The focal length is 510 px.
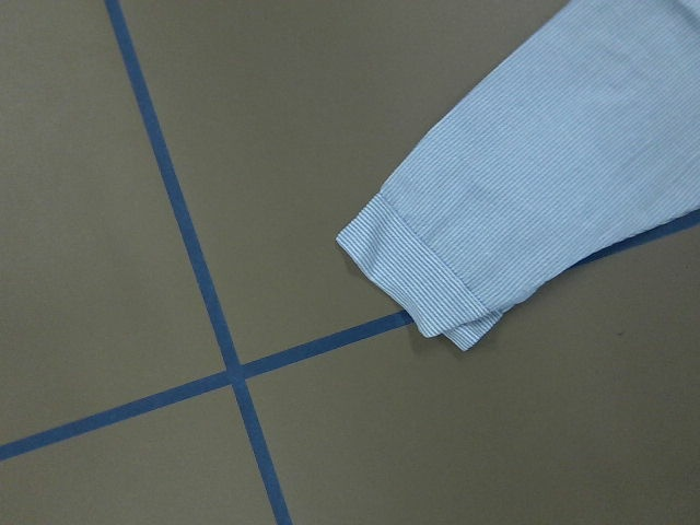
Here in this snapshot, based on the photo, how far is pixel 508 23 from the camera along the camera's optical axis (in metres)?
0.350

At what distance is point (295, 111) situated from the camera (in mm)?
353

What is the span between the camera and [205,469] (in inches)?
13.68

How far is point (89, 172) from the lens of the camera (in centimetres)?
35.8

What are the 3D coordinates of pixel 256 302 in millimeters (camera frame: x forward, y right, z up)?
(350, -65, -25)

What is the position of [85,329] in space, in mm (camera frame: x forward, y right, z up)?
(355, -185, -45)

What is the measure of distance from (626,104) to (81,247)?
0.386 meters

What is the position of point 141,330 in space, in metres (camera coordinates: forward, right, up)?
(0.353, -0.145, -0.045)

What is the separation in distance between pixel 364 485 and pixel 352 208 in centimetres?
18.7

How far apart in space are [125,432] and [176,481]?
0.049m

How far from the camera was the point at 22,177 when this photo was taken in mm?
361

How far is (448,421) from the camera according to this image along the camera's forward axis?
0.341 metres

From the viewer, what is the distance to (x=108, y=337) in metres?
0.354

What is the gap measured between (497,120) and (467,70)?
41 millimetres

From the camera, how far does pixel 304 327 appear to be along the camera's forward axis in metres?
0.348

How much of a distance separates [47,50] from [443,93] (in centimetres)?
28.4

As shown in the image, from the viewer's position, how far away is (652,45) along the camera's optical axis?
1.120 feet

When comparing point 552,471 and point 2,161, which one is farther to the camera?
point 2,161

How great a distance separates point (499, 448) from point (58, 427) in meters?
0.302
